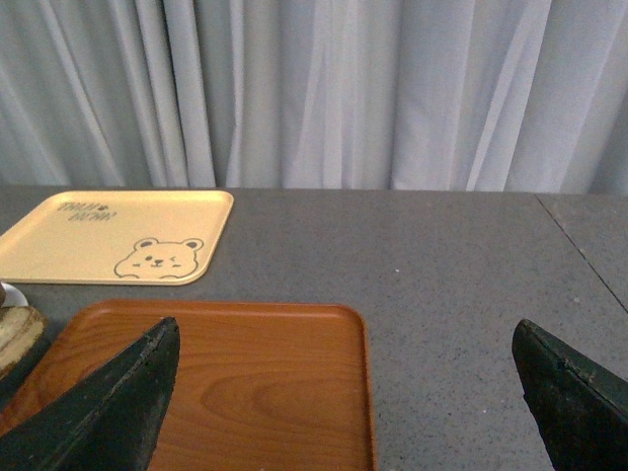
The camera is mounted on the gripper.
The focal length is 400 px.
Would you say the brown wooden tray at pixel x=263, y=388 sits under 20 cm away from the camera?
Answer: No
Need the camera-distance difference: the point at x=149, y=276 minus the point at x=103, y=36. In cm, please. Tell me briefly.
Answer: Something like -9.5 cm.
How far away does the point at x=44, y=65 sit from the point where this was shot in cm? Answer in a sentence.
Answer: The camera is 62.8 cm from the point at x=44, y=65.
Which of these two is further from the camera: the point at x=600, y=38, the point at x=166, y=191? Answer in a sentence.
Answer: The point at x=166, y=191 is the more distant one.
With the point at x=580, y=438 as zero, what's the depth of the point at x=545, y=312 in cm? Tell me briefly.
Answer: About 36.6 cm further away.
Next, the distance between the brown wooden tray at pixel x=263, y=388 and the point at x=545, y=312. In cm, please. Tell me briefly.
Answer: Just about 31.6 cm.
